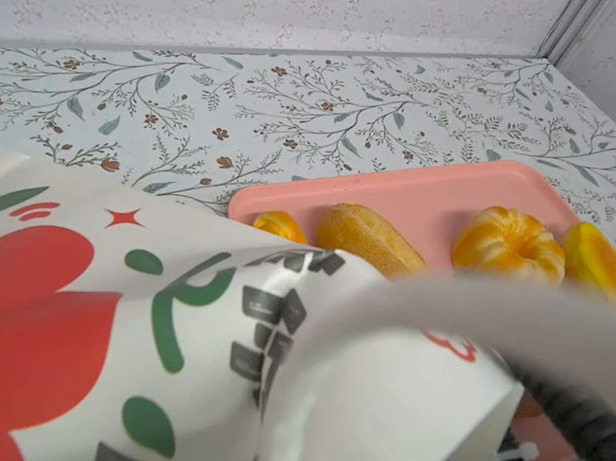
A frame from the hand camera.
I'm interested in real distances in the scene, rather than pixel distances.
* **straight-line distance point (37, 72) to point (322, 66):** 13.2 inches
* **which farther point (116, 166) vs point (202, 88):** point (202, 88)
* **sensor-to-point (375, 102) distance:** 23.9 inches
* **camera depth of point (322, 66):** 24.8 inches
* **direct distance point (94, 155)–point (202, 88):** 6.1 inches
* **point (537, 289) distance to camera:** 2.8 inches
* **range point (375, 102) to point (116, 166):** 12.8 inches
